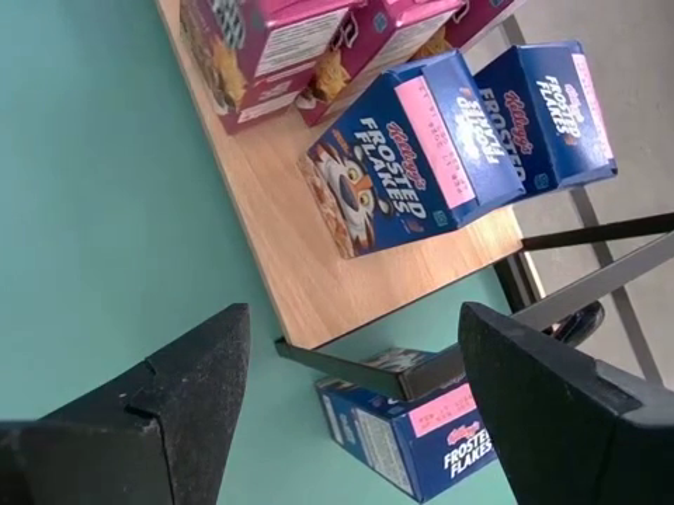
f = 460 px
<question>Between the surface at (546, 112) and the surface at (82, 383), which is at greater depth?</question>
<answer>The surface at (82, 383).</answer>
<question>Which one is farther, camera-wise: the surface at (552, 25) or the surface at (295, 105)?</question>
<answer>The surface at (552, 25).</answer>
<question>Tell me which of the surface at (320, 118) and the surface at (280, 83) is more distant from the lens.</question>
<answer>The surface at (320, 118).</answer>
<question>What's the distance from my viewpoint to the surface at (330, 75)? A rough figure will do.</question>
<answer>10in.</answer>
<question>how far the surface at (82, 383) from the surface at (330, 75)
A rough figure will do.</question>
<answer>9in.</answer>
